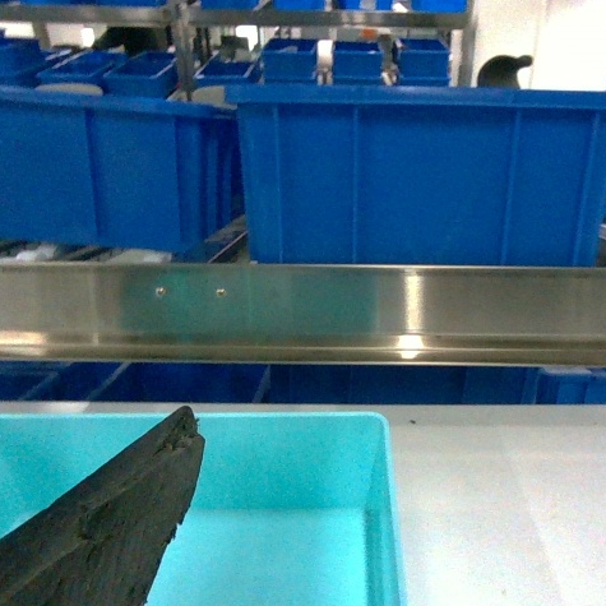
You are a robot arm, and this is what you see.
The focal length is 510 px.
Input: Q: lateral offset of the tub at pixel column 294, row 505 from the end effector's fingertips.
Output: Left 7.7 centimeters.
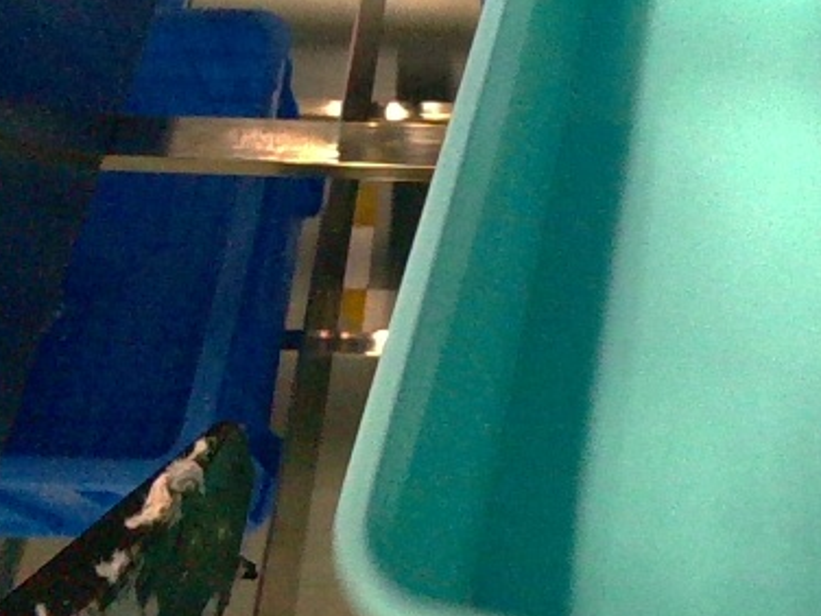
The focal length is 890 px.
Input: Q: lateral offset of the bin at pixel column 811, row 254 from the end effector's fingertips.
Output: Right 6.9 centimeters.
